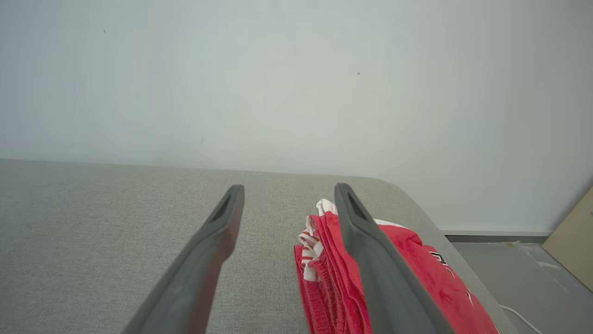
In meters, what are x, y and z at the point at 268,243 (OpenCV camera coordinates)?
(-0.039, 0.079, 0.304)

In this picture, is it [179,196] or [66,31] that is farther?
[66,31]

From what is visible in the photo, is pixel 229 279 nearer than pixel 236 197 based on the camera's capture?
No

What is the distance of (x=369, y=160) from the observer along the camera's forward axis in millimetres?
646

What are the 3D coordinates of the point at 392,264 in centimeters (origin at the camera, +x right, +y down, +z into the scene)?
(3.0, 2.5, 7.0)

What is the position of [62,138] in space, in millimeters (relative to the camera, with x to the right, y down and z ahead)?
(-635, -123, 585)

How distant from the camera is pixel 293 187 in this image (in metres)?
0.44

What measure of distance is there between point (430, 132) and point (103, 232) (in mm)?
724

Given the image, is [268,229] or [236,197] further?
[268,229]

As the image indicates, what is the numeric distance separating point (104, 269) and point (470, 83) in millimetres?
796

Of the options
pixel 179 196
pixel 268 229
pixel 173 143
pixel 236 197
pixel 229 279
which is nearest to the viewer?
pixel 236 197

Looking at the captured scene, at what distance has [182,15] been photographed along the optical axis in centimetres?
46.3

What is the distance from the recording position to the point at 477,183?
2.291 feet

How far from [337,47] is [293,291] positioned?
50.4cm

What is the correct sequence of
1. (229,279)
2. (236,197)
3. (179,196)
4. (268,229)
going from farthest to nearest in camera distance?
(179,196)
(268,229)
(229,279)
(236,197)

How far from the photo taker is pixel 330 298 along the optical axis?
0.20m

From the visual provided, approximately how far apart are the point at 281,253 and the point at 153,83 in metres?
0.52

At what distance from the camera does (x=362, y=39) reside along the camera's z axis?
497mm

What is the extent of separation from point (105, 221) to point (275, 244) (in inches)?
9.25

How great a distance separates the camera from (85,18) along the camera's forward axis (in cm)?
45.5

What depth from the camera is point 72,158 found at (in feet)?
2.01

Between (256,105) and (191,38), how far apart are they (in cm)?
19.4

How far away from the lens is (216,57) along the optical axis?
506 mm
